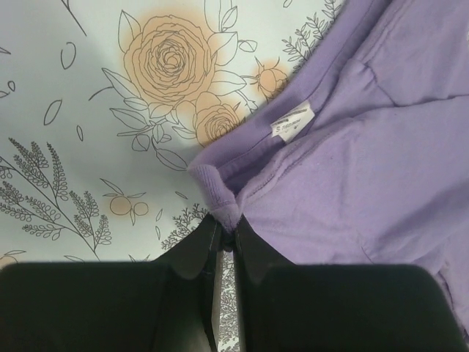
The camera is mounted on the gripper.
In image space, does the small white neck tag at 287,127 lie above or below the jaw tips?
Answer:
Above.
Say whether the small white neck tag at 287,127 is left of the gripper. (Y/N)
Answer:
N.
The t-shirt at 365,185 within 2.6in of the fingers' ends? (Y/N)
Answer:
N.
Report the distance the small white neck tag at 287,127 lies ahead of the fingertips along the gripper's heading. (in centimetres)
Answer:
5.0cm.
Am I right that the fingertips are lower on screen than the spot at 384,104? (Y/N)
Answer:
Y.
